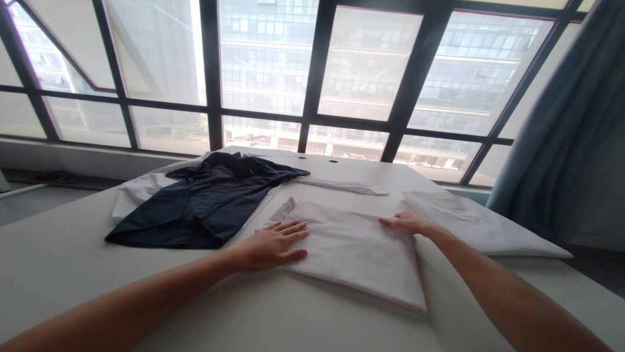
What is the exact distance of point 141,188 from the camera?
0.557 meters

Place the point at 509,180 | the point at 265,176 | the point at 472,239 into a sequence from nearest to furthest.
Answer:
1. the point at 472,239
2. the point at 265,176
3. the point at 509,180

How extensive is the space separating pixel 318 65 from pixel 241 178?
4.489 ft

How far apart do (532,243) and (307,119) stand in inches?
57.70

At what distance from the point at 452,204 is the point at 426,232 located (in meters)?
0.351

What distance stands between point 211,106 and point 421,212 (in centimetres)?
179.4

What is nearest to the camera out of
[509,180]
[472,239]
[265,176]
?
[472,239]

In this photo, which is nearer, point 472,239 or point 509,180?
point 472,239

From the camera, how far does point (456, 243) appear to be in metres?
0.339

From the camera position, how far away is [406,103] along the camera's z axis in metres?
1.484

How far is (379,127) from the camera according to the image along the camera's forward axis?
1.596 metres

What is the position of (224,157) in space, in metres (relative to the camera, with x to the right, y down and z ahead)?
(-0.388, -0.114, 0.828)

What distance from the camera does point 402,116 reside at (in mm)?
1539

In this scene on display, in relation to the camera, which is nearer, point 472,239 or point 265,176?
point 472,239

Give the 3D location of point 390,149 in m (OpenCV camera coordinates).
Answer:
(0.747, -0.350, 1.765)

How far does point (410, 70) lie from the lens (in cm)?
137.9

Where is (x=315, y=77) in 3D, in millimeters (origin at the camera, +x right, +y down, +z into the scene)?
(23, -1035, 1387)

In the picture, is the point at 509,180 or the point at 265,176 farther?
the point at 509,180

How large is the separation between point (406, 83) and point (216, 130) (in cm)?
173.5

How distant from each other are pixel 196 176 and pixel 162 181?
0.098 m

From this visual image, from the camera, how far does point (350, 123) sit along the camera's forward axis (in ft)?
5.208

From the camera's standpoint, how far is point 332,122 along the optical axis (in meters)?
1.559

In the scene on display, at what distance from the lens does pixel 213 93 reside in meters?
1.497
